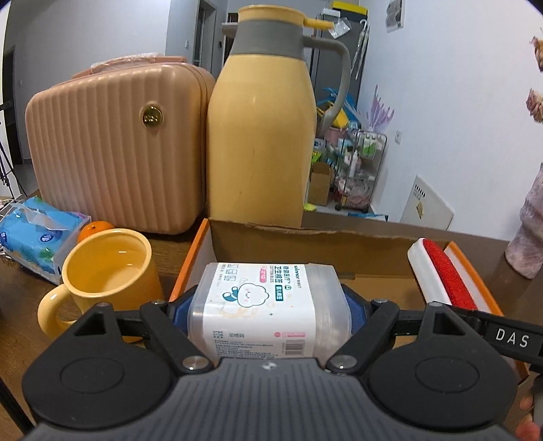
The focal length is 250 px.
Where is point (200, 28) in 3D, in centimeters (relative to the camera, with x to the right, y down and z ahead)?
(-100.0, -283.3, 271.1)

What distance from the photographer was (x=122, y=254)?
239mm

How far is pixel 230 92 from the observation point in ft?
0.805

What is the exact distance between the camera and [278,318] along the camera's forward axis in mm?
97

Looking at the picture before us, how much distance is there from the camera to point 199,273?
239mm

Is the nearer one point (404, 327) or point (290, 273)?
point (404, 327)

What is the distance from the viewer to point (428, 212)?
1.097 m

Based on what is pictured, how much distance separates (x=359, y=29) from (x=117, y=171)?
287.4 cm

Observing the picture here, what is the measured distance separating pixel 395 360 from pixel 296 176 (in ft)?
0.889

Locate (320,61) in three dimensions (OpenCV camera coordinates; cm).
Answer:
(52.7, -174.7, 223.5)

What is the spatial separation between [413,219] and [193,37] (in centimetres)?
306.1

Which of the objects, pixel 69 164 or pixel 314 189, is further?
pixel 314 189

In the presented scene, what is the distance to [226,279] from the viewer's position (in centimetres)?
11.2

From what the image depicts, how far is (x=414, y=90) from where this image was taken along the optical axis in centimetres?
124.3

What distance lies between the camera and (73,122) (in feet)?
0.770

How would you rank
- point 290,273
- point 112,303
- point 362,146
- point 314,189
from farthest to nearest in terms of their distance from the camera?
1. point 314,189
2. point 362,146
3. point 112,303
4. point 290,273

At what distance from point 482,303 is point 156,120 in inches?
16.76

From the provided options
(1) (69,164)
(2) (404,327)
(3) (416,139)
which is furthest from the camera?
(3) (416,139)

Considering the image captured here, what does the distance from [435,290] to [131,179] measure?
0.351 m

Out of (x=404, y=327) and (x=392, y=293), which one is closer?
(x=404, y=327)

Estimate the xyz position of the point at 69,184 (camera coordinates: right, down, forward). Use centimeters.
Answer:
(-29.8, -6.3, 28.5)

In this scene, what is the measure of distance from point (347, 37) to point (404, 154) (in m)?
1.657

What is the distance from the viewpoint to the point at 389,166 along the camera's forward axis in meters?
1.640
